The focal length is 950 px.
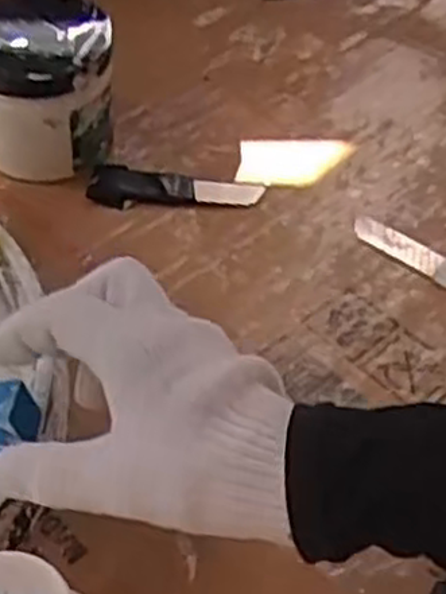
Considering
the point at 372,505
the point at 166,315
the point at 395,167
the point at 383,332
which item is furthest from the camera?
the point at 395,167

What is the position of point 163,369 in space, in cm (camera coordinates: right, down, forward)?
(-2.2, 2.7, 35.3)

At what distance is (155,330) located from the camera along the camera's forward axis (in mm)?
369

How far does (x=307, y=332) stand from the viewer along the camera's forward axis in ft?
1.649

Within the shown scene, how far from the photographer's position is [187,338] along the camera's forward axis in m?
0.370

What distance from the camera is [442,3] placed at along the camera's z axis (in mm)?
712

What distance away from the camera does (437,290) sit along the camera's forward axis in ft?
1.719

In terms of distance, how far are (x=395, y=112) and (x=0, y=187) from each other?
25.6cm

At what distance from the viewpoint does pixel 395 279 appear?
529 mm

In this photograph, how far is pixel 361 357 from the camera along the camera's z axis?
0.491 meters

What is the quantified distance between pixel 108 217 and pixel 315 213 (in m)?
0.121

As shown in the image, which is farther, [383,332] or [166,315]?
[383,332]

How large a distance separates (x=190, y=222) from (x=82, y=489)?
24.3cm

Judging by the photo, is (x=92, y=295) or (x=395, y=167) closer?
(x=92, y=295)

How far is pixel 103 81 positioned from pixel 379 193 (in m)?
0.173

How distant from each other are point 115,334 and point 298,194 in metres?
0.235

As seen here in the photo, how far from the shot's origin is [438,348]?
19.55 inches

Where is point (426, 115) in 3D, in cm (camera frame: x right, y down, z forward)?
(12.9, -11.5, 63.1)

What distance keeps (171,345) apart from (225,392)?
30 millimetres

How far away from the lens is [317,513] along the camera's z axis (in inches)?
13.06

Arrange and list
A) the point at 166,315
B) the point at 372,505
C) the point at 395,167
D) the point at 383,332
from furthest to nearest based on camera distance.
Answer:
the point at 395,167 > the point at 383,332 > the point at 166,315 > the point at 372,505

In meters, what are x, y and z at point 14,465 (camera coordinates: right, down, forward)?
(-0.080, 0.064, 0.357)

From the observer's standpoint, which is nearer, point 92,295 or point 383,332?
point 92,295
